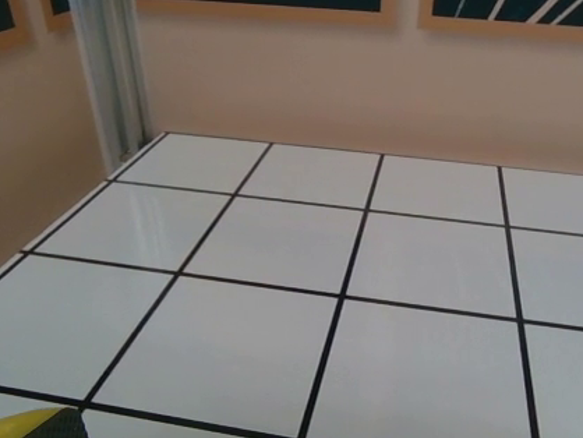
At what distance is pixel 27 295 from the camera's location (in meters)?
0.325

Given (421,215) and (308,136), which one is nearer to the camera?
(421,215)

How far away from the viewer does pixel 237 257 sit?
352 millimetres

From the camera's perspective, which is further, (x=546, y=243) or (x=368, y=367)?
(x=546, y=243)

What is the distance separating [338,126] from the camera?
50.1 centimetres

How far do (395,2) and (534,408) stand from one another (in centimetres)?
33.1

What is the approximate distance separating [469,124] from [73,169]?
0.339 m

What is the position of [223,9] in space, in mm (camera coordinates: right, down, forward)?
(-56, -177, 478)

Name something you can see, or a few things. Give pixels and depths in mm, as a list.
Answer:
- aluminium post (113,29): 483 mm

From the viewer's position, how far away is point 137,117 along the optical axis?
53.1cm

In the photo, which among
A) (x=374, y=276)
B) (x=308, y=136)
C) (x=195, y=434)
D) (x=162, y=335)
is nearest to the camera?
(x=195, y=434)

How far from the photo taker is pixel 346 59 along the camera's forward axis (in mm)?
473

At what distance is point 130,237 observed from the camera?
0.375 meters

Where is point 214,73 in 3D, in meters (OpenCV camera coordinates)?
(-0.068, -0.131, 0.508)

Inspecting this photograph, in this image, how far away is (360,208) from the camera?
0.401 m

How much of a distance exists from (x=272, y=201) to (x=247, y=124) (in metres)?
0.137

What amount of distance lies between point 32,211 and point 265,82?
218 millimetres

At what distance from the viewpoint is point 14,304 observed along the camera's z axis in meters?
0.318
